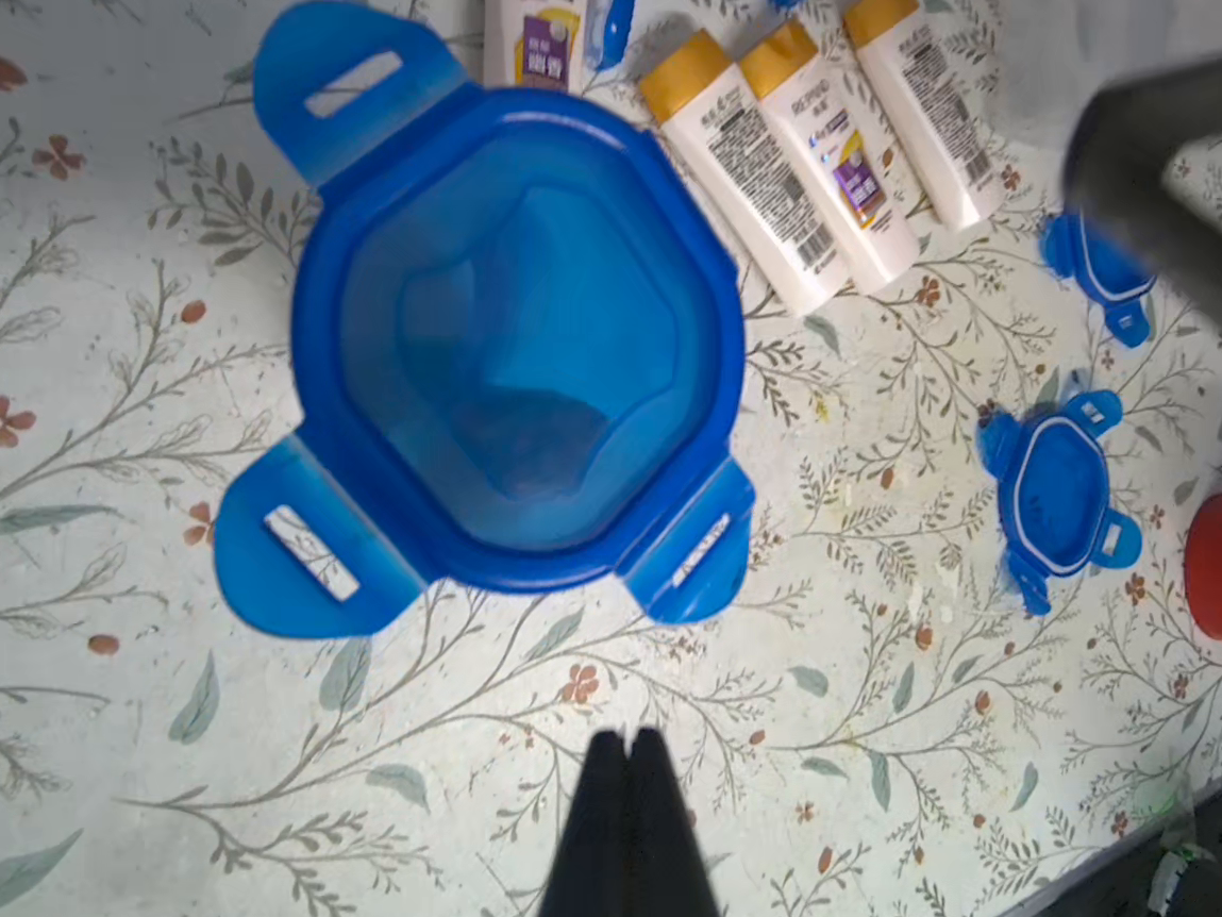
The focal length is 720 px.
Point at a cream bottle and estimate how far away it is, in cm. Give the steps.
Pixel: (696, 90)
Endpoints: (672, 55), (822, 304)
Span in pixels = sqrt((822 - 672)**2 + (304 - 55)**2) = 291 px
True span ~ 11.5 cm
Distance = focal length * true span / span in pixels = 720 * 11.5 / 291 = 28.5 cm
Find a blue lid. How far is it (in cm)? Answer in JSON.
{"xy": [1042, 454], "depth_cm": 39.9}
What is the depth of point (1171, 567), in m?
0.454
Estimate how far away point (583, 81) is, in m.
0.290
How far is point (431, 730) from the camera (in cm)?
25.7
